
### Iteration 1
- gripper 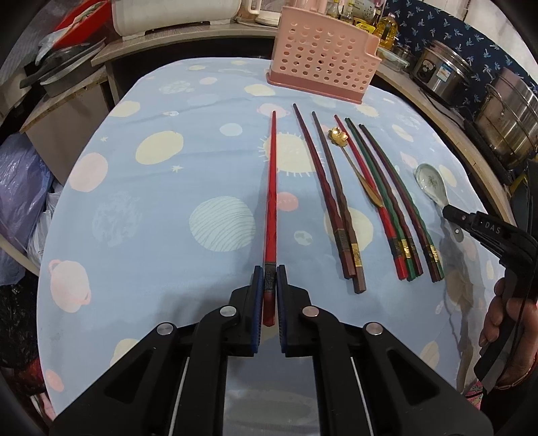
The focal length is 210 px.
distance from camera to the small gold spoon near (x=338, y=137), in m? 0.225m
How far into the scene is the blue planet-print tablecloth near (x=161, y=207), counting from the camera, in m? 0.146m
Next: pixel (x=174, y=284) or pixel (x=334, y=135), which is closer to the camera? pixel (x=174, y=284)

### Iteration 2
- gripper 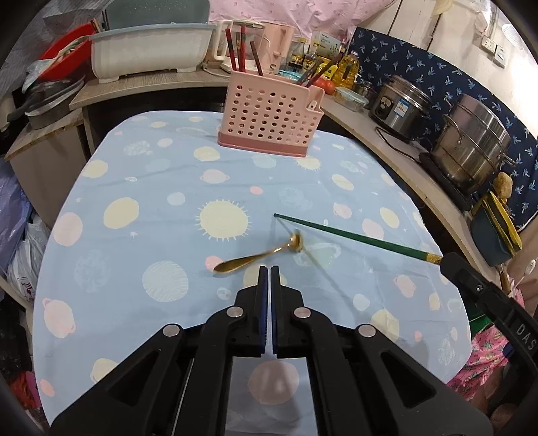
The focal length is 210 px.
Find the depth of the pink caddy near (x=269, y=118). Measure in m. 0.335m
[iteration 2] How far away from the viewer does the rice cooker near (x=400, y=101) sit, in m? 0.622m
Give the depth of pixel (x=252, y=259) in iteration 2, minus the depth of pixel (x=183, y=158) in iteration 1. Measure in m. 0.051m
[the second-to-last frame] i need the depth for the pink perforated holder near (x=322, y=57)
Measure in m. 0.247m
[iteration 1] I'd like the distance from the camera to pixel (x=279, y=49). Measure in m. 0.242m
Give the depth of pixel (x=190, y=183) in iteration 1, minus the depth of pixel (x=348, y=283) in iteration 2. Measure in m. -0.075m
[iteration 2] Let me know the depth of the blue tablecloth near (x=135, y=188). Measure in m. 0.243m
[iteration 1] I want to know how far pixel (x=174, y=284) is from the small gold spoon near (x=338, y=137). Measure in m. 0.226m
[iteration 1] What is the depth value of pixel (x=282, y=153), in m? 0.200m
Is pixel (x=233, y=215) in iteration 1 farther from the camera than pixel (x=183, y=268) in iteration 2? no
